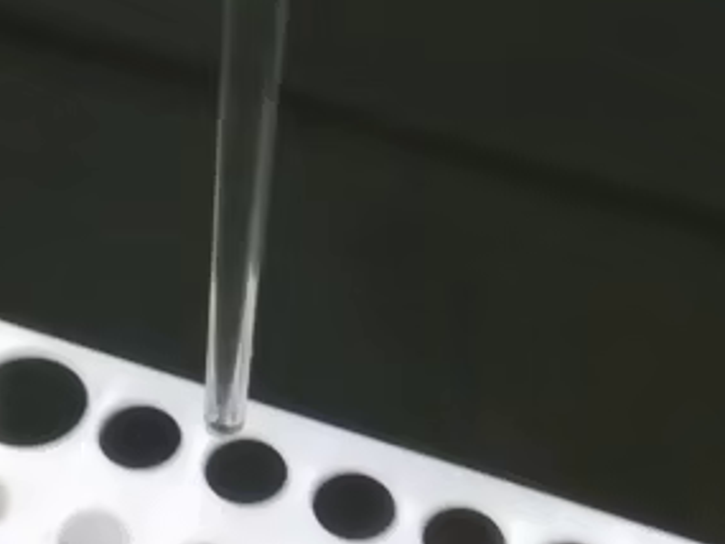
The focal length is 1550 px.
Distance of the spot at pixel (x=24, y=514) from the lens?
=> About 37.8 cm
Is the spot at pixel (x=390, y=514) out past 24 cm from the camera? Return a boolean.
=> True
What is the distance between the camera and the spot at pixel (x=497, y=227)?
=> About 58.8 cm
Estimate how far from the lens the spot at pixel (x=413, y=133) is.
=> About 61.5 cm
